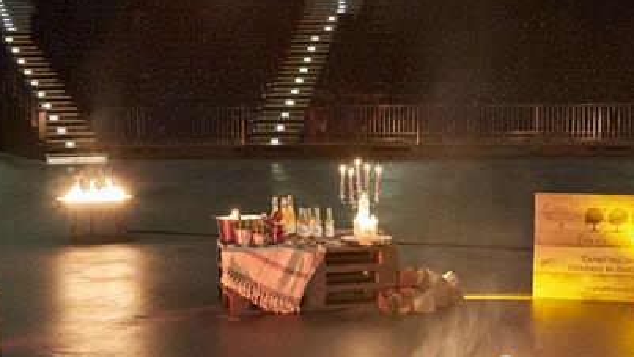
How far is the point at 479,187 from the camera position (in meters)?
19.1

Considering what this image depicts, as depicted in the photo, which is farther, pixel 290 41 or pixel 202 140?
pixel 290 41

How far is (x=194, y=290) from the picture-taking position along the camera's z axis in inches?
390

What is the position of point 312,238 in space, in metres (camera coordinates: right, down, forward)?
(-0.03, 0.48, 9.19)

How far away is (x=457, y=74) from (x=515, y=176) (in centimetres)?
891

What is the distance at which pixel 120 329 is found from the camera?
835 cm

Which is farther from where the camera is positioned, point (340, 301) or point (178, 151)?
point (178, 151)

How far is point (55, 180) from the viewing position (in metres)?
21.8

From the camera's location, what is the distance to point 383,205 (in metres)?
16.6

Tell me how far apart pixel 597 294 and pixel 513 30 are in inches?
927

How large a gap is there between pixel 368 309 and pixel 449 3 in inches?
1014

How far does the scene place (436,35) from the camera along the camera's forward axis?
31.9 metres

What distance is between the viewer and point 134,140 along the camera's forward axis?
28.8 m

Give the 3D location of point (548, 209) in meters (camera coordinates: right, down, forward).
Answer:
(1.83, 0.25, 9.05)

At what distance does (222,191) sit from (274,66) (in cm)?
1360

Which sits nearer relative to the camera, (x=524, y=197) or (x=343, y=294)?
(x=343, y=294)

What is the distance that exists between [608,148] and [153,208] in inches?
555

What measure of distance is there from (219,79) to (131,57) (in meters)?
2.75

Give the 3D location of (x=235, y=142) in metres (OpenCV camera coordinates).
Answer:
(-2.01, -0.89, 28.77)

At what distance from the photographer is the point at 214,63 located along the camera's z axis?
31931 millimetres

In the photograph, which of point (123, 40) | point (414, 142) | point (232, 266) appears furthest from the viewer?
point (123, 40)

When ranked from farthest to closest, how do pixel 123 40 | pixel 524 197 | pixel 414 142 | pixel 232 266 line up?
pixel 123 40 > pixel 414 142 > pixel 524 197 > pixel 232 266

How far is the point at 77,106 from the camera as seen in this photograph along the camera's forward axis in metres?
30.1
